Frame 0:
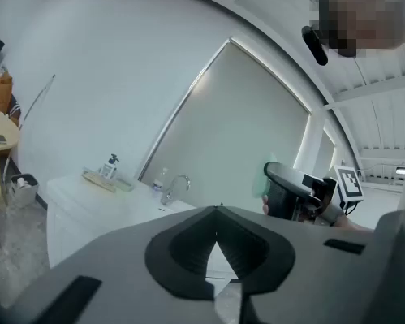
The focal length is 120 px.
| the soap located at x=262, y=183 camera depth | 18.2 cm |
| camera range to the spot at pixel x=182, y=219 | 8.8 cm |
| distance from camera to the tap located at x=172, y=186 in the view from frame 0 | 85.8 cm |
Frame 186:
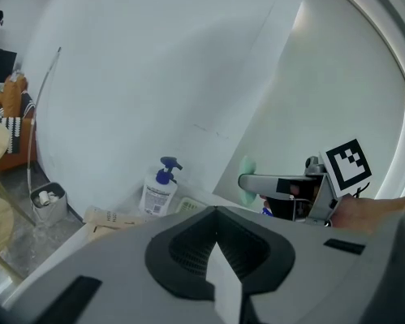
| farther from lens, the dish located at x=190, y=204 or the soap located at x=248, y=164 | The dish |
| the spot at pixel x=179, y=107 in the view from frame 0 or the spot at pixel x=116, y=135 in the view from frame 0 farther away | The spot at pixel x=179, y=107 in the view from frame 0 |
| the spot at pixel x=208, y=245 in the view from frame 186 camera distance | 10.1 cm |
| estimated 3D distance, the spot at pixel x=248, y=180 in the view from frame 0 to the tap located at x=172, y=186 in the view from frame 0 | 77.6 cm |
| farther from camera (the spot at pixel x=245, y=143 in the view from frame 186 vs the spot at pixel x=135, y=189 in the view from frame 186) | The spot at pixel x=245, y=143 in the view from frame 186 |
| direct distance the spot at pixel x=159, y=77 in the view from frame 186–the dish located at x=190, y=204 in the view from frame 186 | 42.4 cm |
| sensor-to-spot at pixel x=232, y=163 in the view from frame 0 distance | 117.5 cm |
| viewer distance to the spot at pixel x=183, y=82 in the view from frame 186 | 33.1 cm |
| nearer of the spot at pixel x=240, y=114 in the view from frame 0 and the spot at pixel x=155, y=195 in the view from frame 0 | The spot at pixel x=155, y=195 in the view from frame 0 |
